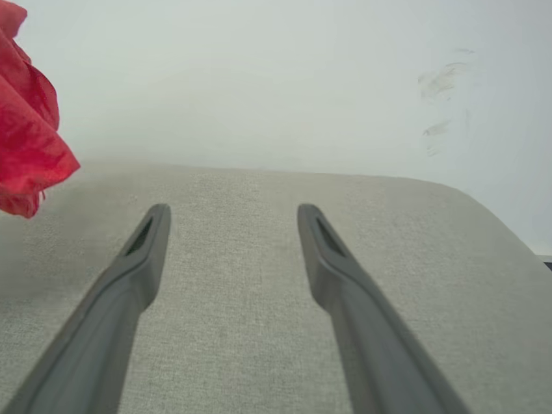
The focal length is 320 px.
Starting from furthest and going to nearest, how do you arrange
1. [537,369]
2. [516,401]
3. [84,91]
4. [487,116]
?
[487,116], [84,91], [537,369], [516,401]

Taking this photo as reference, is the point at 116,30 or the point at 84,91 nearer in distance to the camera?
the point at 116,30

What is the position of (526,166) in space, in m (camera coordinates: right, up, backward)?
(0.509, 0.084, -0.705)

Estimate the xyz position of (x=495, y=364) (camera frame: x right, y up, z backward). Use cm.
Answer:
(16.5, -11.9, -26.2)

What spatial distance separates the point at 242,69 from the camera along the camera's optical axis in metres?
0.57

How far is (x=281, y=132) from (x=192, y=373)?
1.651 feet

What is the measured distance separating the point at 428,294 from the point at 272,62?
0.45 meters

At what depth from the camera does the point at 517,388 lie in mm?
248

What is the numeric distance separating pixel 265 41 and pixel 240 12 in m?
0.06

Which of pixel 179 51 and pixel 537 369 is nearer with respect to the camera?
pixel 537 369

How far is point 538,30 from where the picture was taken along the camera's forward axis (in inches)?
22.28

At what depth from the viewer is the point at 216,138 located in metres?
0.64

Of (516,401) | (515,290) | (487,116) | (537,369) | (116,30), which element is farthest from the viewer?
(487,116)

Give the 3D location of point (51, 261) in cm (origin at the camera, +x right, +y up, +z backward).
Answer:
(-21.4, -5.3, -27.5)

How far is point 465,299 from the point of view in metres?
0.31

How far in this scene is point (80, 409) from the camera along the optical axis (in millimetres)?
50

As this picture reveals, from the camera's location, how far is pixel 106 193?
0.38 metres

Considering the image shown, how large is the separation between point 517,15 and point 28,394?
2.477 ft

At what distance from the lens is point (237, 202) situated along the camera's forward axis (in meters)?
0.39

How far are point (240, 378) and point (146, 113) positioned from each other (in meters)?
0.54

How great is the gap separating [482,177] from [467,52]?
26.4 cm

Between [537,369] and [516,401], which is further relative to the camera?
[537,369]

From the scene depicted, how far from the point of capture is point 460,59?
585 millimetres
